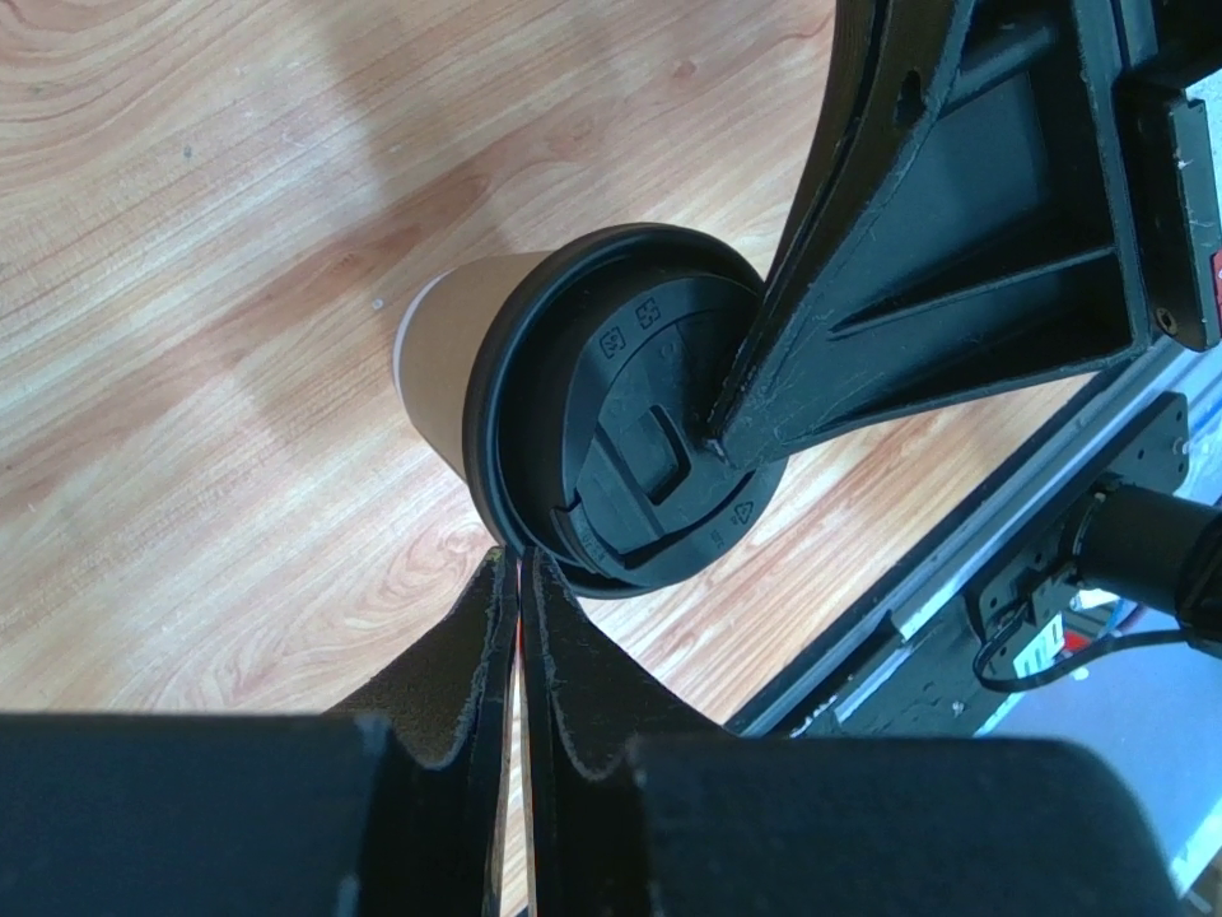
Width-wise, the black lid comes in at 57 mm.
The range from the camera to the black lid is 173 mm.
